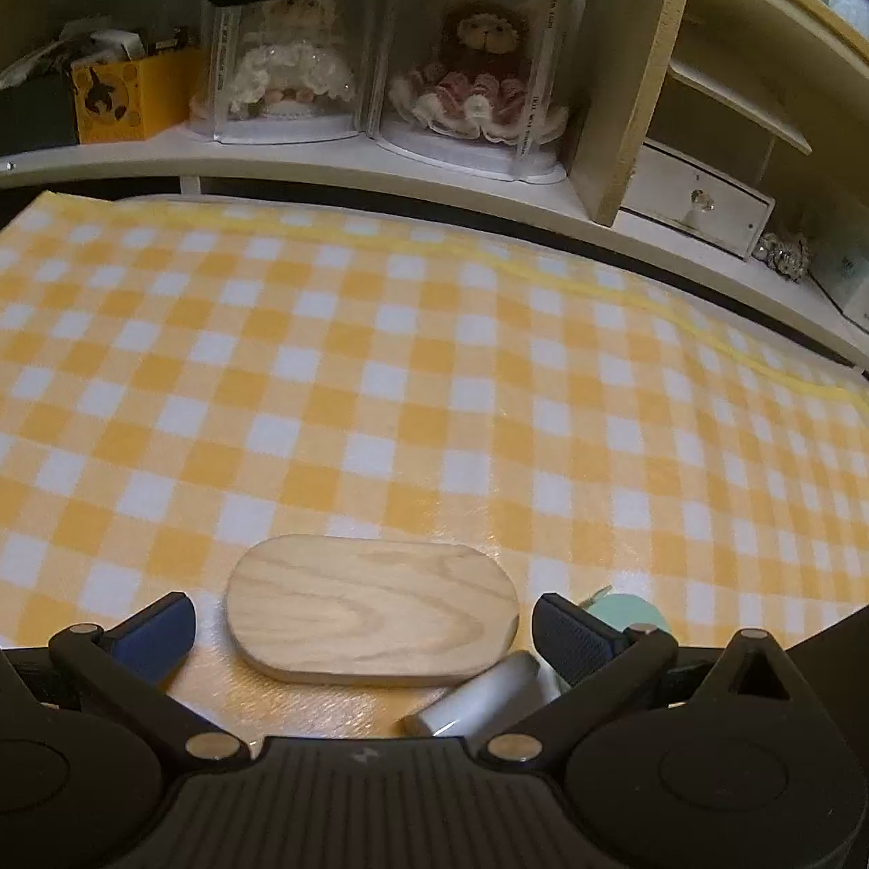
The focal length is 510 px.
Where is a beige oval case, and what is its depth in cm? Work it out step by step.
Position in the image: (317, 610)
Edges: (369, 683), (375, 540)
Apparent size = sqrt((375 - 369)**2 + (683 - 540)**2) = 143 px
Real size ~ 4.5 cm
Distance from the camera = focal length * real size / apparent size = 510 * 4.5 / 143 = 16.0 cm
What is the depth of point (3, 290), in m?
0.222
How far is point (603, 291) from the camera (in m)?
0.271
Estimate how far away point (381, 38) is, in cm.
34.0
